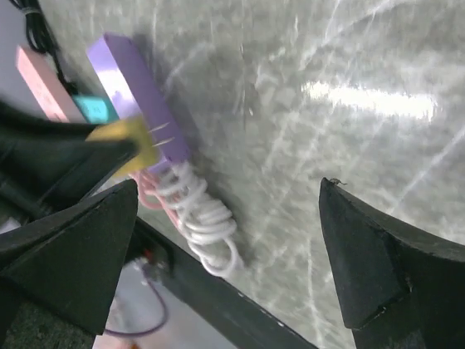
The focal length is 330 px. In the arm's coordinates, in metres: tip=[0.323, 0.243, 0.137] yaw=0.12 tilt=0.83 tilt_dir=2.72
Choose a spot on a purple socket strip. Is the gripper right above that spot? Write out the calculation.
Purple socket strip: pixel (116, 60)
Spot straight below the gripper: (354, 113)
Gap right in the image ≈ -0.255 m
Gap up in the image ≈ 0.006 m
Image right, in the arm's axes = (cos(yaw), sin(yaw)) = (cos(0.12), sin(0.12)) = (0.993, 0.120)
Image up, in the arm's axes = (-sin(yaw), cos(yaw)) = (-0.120, 0.993)
Move = gap right · image right + gap up · image up = -0.255 · (0.993, 0.120) + 0.006 · (-0.120, 0.993) = (-0.254, -0.025) m
Target = tip + move = (0.323, 0.243) + (-0.254, -0.025) = (0.069, 0.218) m
Distance to move = √((-0.254)² + (-0.025)²) = 0.255 m
Lined up (within 0.02 m)? 0.255 ≥ 0.02, so no
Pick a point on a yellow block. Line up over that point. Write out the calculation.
Yellow block: pixel (133, 128)
Spot straight below the gripper: (354, 113)
Gap right in the image ≈ -0.128 m
Gap up in the image ≈ -0.018 m
Image right, in the arm's axes = (cos(yaw), sin(yaw)) = (cos(0.12), sin(0.12)) = (0.993, 0.120)
Image up, in the arm's axes = (-sin(yaw), cos(yaw)) = (-0.120, 0.993)
Move = gap right · image right + gap up · image up = -0.128 · (0.993, 0.120) + (-0.018) · (-0.120, 0.993) = (-0.125, -0.033) m
Target = tip + move = (0.323, 0.243) + (-0.125, -0.033) = (0.198, 0.210) m
Distance to move = √((-0.125)² + (-0.033)²) = 0.129 m
Lined up already (within 0.02 m)? 0.129 ≥ 0.02, so no
